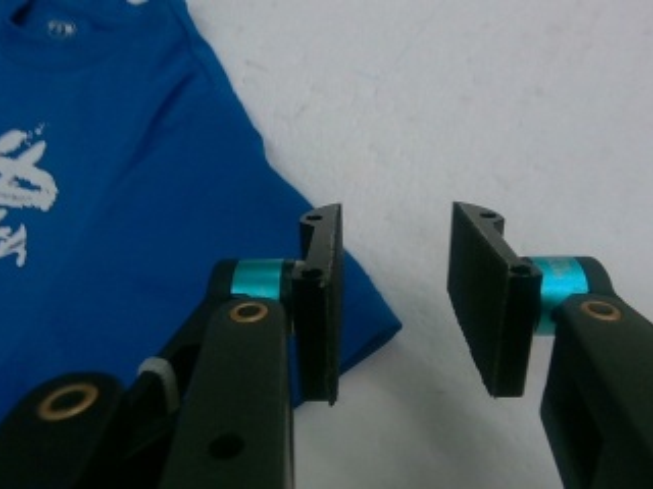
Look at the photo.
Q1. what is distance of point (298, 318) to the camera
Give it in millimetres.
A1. Approximately 78 millimetres.

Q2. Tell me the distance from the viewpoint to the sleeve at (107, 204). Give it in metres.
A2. Approximately 0.168 metres.

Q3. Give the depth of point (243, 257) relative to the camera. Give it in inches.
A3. Approximately 5.5 inches.

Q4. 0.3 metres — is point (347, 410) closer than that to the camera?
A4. Yes.

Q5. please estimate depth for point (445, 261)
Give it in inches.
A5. Approximately 5.2 inches.

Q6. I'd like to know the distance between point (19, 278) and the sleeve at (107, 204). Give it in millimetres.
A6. Approximately 39 millimetres.

